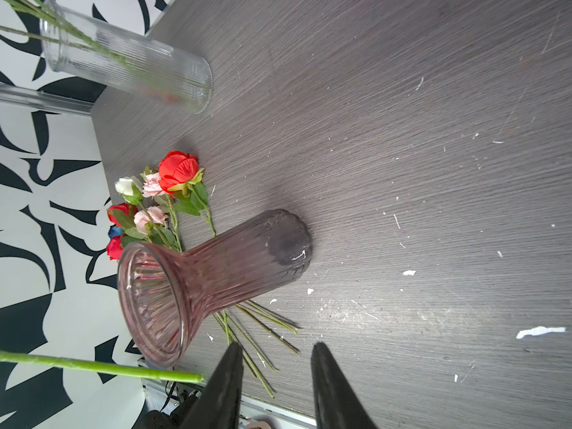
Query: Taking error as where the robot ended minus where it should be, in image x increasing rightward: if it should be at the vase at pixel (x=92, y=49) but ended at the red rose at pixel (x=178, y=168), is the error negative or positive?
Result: positive
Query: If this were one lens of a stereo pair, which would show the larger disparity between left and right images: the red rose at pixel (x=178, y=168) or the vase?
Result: the vase
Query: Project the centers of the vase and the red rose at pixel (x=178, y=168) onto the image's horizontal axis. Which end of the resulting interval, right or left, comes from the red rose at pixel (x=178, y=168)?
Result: right
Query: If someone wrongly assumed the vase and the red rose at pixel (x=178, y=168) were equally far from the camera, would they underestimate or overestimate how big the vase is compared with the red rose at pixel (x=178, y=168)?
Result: overestimate
